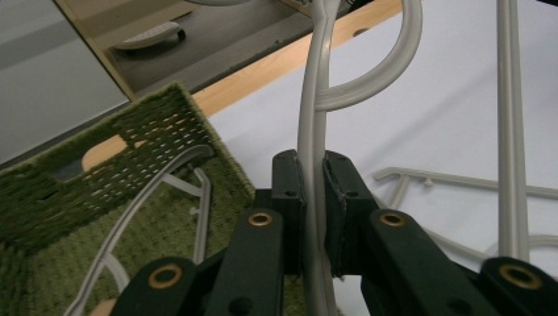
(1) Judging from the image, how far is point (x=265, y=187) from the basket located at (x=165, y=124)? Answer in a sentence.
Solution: As the crow flies, point (x=265, y=187) to the basket located at (x=165, y=124) is 5.5 in.
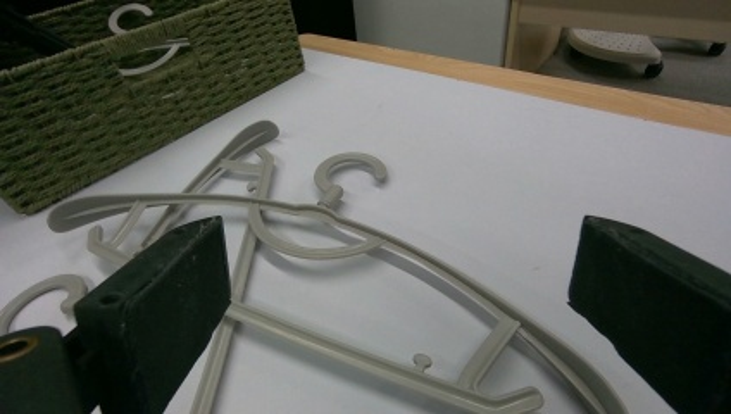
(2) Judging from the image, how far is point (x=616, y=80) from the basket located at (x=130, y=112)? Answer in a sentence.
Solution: As the crow flies, point (x=616, y=80) to the basket located at (x=130, y=112) is 71.1 in.
